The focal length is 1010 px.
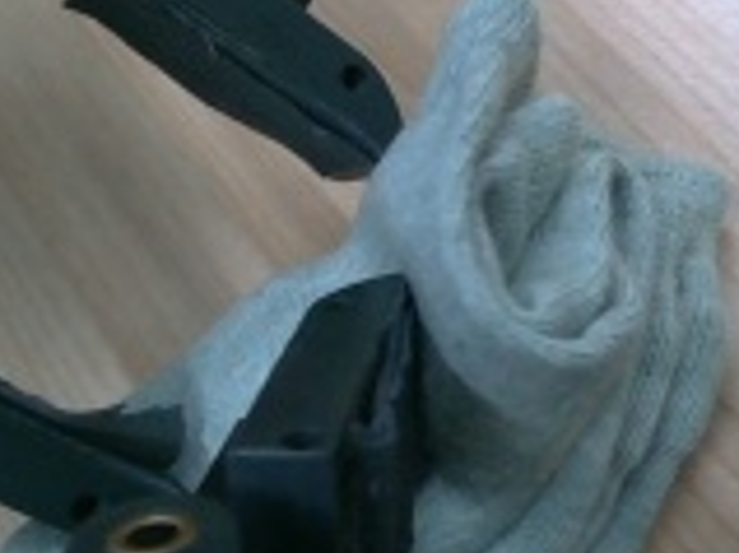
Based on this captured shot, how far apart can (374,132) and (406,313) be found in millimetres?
39

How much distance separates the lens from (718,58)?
132mm

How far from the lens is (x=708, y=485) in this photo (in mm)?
113

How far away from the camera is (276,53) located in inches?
4.64

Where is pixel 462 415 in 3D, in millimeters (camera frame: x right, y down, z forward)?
(9, 13, 91)

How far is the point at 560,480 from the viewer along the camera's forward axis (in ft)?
0.305

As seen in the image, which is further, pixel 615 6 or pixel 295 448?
pixel 615 6

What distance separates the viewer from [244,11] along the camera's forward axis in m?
0.116

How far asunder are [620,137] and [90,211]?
0.281ft

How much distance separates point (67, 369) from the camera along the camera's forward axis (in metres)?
0.160

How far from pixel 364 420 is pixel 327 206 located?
7.9 centimetres

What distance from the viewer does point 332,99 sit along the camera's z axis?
0.121 metres

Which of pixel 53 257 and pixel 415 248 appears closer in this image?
pixel 415 248

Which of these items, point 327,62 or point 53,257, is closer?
point 327,62

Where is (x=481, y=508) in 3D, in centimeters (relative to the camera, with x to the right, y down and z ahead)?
(1.1, 2.1, 9.3)

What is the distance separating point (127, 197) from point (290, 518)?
0.356 ft

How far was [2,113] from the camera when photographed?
0.187 metres
